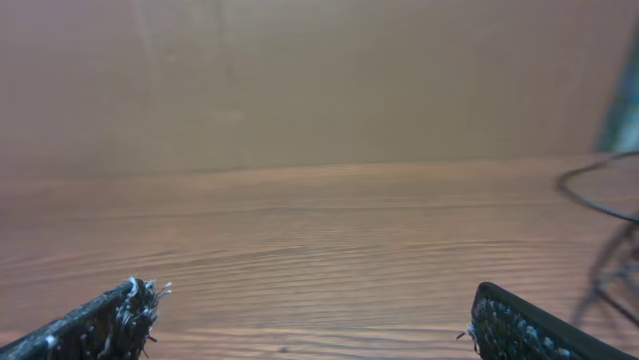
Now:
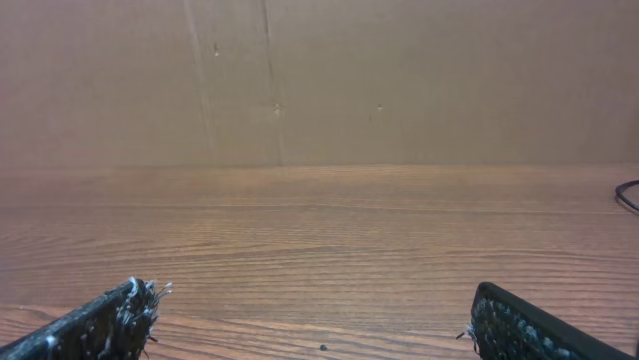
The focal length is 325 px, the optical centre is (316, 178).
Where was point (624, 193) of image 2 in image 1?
[565, 183]
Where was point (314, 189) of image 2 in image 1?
[276, 192]
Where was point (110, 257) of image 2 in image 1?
[60, 273]
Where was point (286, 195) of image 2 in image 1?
[248, 199]
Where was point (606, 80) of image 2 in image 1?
[546, 78]
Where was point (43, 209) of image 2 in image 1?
out of view
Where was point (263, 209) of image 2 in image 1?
[224, 214]
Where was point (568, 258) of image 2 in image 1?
[516, 246]
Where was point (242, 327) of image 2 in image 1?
[200, 336]
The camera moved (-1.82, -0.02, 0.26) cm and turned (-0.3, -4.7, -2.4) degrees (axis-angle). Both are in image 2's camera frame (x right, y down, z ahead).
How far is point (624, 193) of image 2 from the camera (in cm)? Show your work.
Same point in image 1: (565, 183)
Lens distortion: small
Without the rotation = (565, 183) rotated by (0.3, 4.7, 2.4) degrees = (610, 193)
Disparity in x = 610 - 624 = -14 px
Pixels from centre = 610 - 316 = 294 px
Depth = (focal length * move right - pixels from centre * move ahead) / disparity = (325 * (-1.82) - 294 * 0.26) / (-14) = (-591.5 - 76.44) / (-14) = -667.94 / (-14) = 47.7 cm
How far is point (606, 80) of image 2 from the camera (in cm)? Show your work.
Same point in image 1: (546, 78)
Lens distortion: small
Without the rotation = (546, 78) rotated by (0.3, 4.7, 2.4) degrees = (593, 80)
Disparity in x = 593 - 606 = -13 px
Pixels from centre = 593 - 316 = 277 px
Depth = (focal length * move right - pixels from centre * move ahead) / disparity = (325 * (-1.82) - 277 * 0.26) / (-13) = (-591.5 - 72.02) / (-13) = -663.52 / (-13) = 51.0 cm
